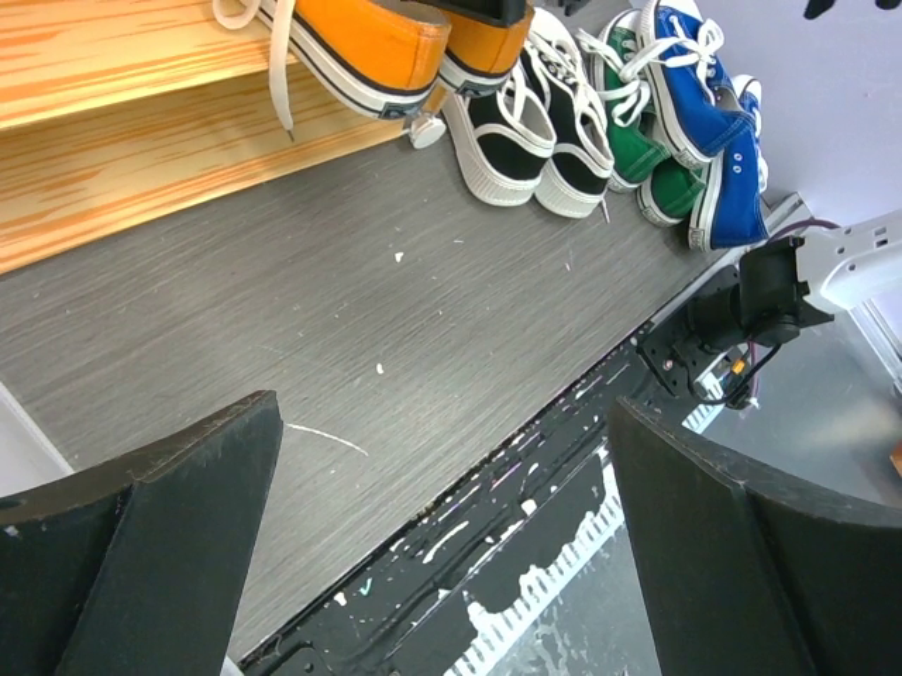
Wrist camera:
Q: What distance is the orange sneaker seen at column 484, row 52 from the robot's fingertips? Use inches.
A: About 8.8 in straight-line.
